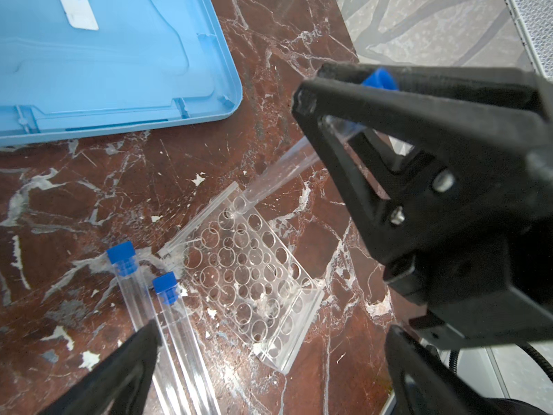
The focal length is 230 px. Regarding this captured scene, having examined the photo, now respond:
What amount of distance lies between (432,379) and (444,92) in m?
0.094

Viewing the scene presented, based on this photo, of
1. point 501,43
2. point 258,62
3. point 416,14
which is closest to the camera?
point 258,62

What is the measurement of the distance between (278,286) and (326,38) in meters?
0.404

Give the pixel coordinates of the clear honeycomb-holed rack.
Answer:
[248, 280]

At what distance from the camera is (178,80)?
0.721ft

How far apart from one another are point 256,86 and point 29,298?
10.78 inches

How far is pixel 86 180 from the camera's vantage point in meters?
0.165

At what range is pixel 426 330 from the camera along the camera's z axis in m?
0.089

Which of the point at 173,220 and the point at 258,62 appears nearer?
the point at 173,220

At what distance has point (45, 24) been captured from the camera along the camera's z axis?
16.6 centimetres

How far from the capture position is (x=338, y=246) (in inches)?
12.17

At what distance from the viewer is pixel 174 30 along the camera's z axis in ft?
0.752

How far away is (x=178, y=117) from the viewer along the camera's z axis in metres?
0.210

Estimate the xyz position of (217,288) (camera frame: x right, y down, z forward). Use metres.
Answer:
(-0.052, 0.067, 0.203)

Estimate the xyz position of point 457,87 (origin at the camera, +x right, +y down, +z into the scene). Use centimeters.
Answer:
(6.9, -4.3, 9.1)

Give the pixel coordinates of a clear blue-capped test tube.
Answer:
(277, 175)

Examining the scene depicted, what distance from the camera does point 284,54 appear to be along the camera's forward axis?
33.4 centimetres

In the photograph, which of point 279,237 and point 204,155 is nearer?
point 204,155

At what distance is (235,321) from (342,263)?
0.526ft
